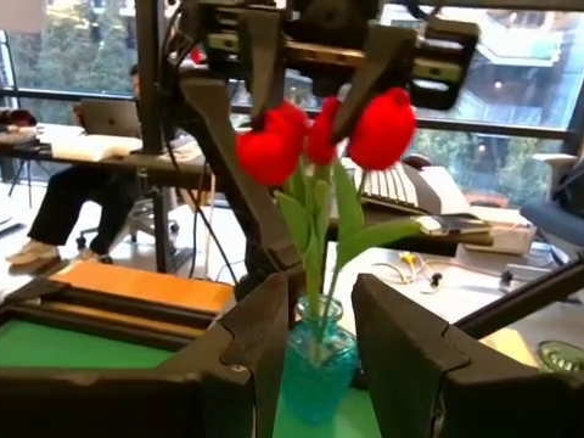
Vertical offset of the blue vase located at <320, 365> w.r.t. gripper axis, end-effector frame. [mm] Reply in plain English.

Move 207 mm down.

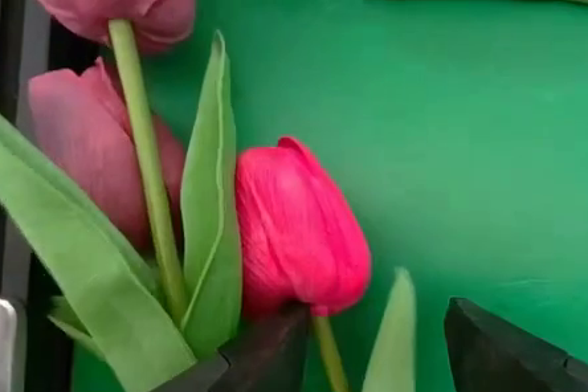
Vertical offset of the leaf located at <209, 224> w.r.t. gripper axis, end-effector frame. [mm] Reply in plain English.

Move 26 mm up.

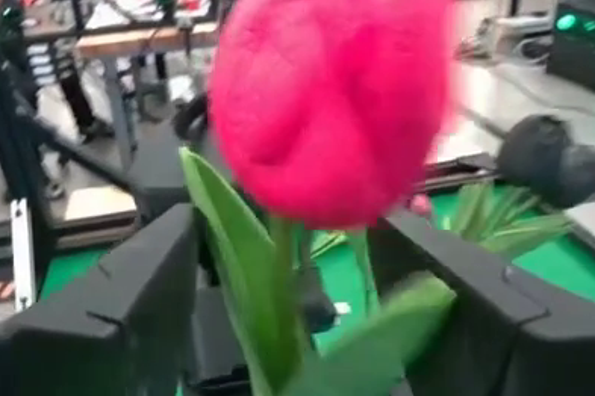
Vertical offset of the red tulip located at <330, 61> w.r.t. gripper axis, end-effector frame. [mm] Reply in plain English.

Move 42 mm up.

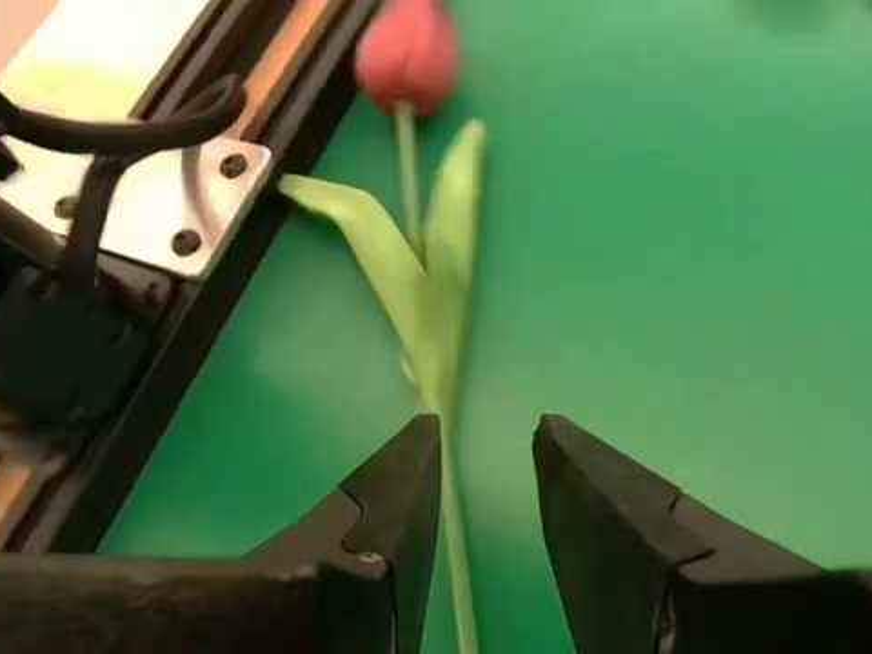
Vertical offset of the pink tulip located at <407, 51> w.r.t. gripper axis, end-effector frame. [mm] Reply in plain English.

Move 78 mm up.

